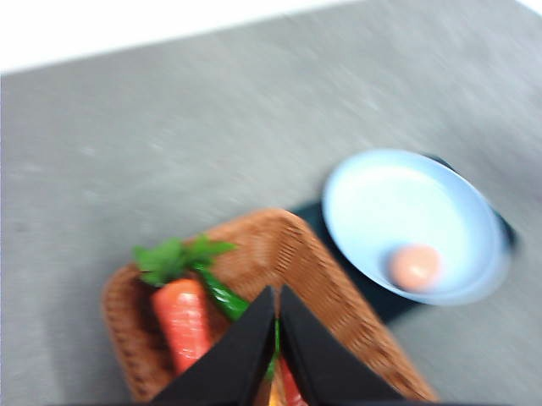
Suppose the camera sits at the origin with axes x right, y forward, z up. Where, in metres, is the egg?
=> (0.142, 0.412, -0.066)
